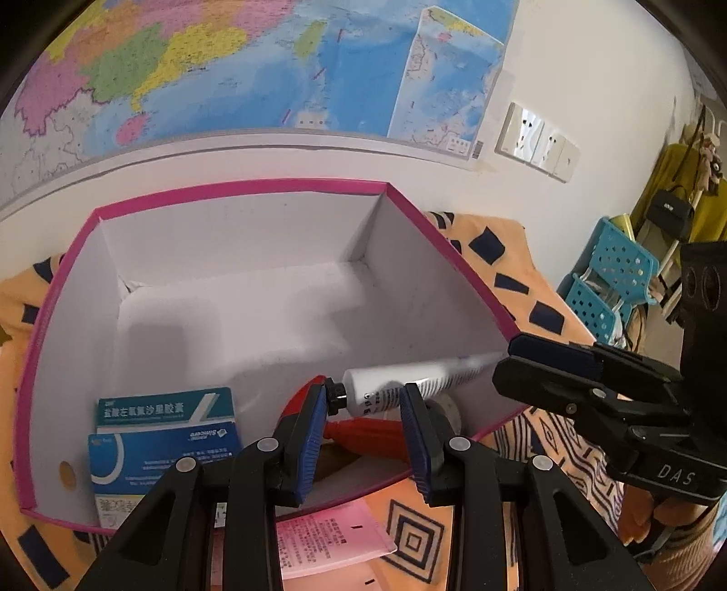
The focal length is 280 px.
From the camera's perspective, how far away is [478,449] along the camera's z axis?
7.3cm

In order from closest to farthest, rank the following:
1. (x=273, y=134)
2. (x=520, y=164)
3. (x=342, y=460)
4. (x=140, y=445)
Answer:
(x=140, y=445) < (x=342, y=460) < (x=273, y=134) < (x=520, y=164)

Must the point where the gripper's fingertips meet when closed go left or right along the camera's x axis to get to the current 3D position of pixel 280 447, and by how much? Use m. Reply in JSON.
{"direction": "left", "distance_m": 0.025}

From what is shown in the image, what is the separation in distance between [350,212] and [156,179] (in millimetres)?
210

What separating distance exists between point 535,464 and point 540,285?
0.434 meters

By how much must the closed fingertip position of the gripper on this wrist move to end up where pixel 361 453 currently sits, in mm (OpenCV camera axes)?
(-2, 54, 43)

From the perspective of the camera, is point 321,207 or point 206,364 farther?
point 321,207

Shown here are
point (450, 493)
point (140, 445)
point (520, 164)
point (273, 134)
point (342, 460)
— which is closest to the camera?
point (450, 493)

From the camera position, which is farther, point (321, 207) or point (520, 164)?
point (520, 164)

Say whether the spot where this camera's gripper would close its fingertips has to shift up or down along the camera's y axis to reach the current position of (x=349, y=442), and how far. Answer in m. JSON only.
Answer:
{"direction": "down", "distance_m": 0.045}

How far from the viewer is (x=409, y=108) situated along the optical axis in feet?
0.805

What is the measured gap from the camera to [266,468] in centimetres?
6.8

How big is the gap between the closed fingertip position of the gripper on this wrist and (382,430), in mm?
47

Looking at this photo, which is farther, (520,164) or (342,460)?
(520,164)

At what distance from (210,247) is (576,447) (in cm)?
43.2

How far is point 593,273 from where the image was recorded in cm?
65.7

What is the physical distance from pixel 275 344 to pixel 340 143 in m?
0.217

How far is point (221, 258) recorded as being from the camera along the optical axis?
0.817 feet

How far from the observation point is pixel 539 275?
1.388 feet

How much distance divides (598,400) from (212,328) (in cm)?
27.2

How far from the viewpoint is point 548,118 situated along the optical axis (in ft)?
0.942

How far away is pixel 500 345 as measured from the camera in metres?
0.168

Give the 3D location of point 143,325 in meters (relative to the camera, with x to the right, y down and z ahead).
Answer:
(-0.208, 0.005, 0.203)

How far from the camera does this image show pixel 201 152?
203 mm

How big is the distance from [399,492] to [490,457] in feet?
0.440

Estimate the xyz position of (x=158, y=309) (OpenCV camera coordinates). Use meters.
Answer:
(-0.200, -0.011, 0.219)

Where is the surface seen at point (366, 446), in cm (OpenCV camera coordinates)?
(0.1, 8.1, 16.6)
